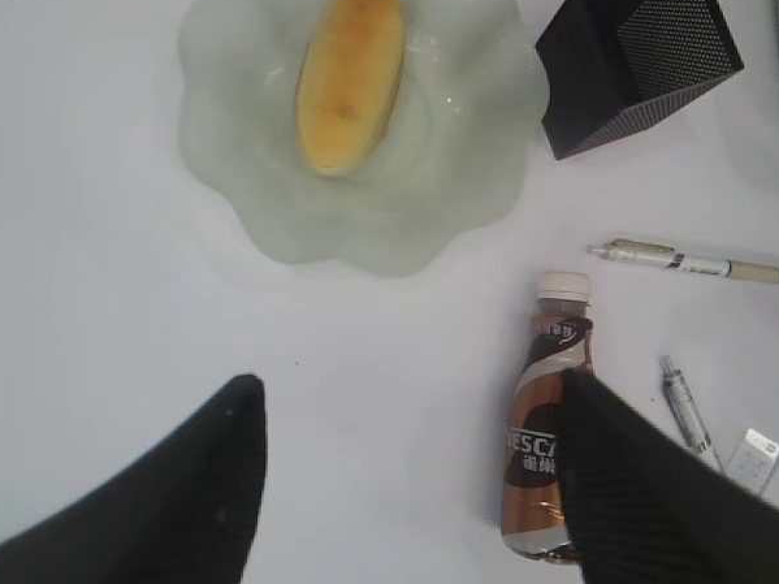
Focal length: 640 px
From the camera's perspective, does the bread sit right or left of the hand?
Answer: left
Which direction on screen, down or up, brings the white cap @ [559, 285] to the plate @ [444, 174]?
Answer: up
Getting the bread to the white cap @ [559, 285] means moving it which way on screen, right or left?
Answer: right
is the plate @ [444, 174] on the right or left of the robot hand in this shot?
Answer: right
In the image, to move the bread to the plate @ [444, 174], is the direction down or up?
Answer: down
